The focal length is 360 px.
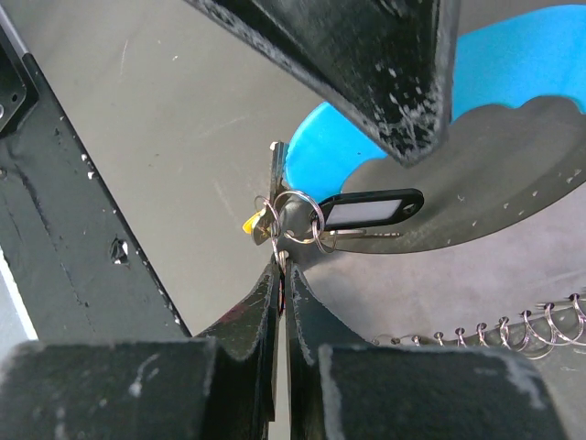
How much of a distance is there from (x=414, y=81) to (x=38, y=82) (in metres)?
0.339

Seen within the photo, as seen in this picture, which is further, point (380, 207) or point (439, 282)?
point (439, 282)

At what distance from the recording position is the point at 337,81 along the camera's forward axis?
0.083 m

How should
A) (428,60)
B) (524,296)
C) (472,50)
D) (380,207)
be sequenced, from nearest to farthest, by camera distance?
(428,60)
(472,50)
(380,207)
(524,296)

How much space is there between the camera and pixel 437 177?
17.8cm

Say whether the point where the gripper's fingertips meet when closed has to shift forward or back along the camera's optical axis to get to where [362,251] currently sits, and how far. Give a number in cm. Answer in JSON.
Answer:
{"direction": "forward", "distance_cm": 4.0}

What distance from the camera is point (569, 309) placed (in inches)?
6.06

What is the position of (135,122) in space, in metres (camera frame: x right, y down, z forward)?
(-0.113, -0.072, 0.257)

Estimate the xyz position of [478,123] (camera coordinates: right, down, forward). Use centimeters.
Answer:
(9.0, -4.8, 17.2)

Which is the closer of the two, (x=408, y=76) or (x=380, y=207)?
(x=408, y=76)

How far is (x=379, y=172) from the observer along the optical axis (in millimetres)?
189

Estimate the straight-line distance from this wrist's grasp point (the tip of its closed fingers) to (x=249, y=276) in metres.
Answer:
0.070

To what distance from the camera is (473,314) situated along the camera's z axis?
16.8cm

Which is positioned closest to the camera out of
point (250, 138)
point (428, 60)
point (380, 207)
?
point (428, 60)

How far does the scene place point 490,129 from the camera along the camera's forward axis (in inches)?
6.69

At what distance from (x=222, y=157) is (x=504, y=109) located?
0.156m

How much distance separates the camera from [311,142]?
0.125 meters

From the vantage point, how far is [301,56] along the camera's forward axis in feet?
0.262

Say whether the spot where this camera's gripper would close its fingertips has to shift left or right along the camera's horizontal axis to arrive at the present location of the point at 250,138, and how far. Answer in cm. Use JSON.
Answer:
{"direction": "left", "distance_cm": 2.2}

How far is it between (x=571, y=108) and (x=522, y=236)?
0.060 m

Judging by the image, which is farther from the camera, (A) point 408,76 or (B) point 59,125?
(B) point 59,125

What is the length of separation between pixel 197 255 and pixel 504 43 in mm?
190

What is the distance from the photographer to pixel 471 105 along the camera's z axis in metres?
0.116

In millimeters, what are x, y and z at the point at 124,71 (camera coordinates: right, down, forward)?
(-126, -112, 265)

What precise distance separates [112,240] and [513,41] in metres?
0.255

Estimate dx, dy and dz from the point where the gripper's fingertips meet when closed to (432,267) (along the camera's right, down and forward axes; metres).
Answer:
(0.072, 0.002, 0.027)

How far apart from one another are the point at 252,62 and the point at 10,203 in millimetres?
238
